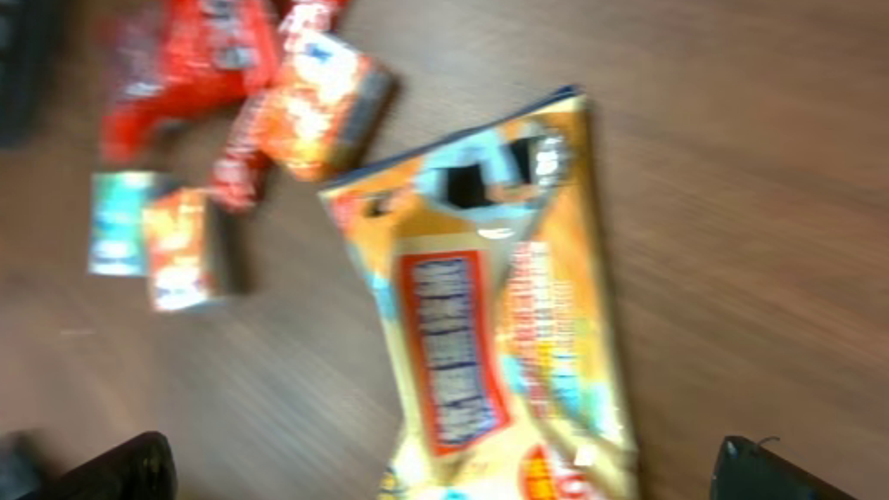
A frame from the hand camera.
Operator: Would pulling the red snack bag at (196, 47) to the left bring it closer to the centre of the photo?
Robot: no
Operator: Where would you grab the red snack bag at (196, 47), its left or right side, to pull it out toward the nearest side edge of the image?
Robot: left
